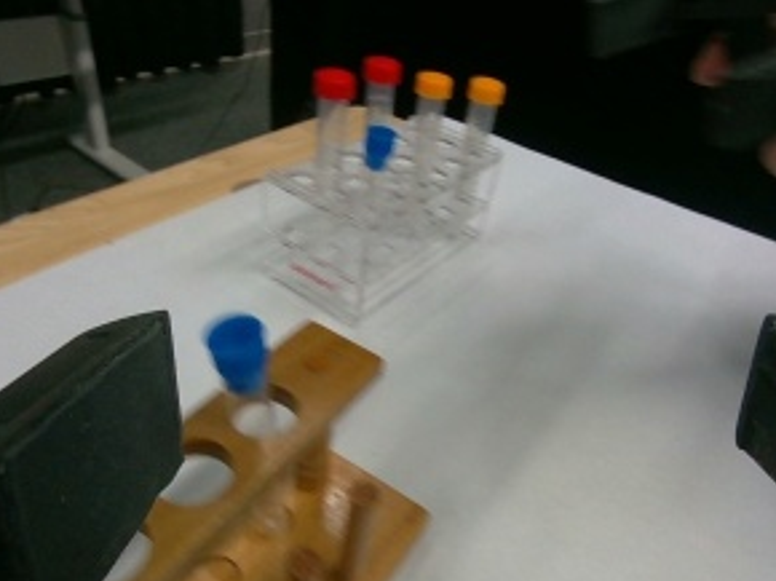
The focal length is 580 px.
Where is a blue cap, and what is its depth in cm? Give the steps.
Location: (236, 336)
Edges: (236, 314), (236, 392)
Size in pixels = 392 - 314 = 78 px
Actual size ≈ 2.2 cm
Distance = focal length × actual size / size in pixels = 580 × 2.2 / 78 = 16.4 cm
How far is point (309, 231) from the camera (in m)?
0.37
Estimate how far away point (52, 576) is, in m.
0.06
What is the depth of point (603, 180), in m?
0.57
